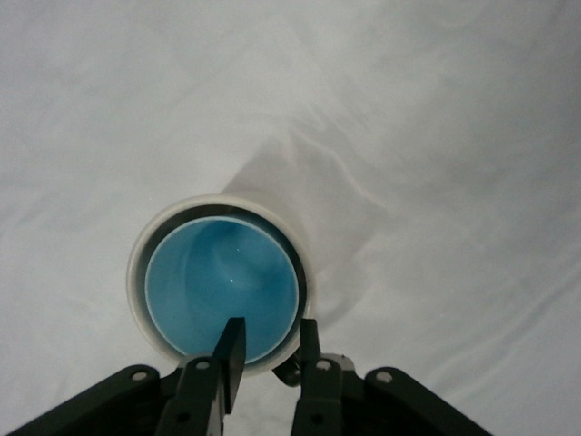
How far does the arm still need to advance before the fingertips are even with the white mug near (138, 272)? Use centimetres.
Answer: 1.2 cm
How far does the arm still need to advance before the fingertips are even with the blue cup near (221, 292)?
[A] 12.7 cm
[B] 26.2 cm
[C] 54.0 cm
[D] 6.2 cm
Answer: [D] 6.2 cm
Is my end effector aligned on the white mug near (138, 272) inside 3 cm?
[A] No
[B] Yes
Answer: [A] No
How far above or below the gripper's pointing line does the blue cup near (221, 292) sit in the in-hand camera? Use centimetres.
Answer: 1.2 cm up
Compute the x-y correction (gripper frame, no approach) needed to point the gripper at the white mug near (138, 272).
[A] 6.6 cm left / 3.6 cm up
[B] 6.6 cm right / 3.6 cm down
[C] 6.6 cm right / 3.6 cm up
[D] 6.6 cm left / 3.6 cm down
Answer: [A] 6.6 cm left / 3.6 cm up
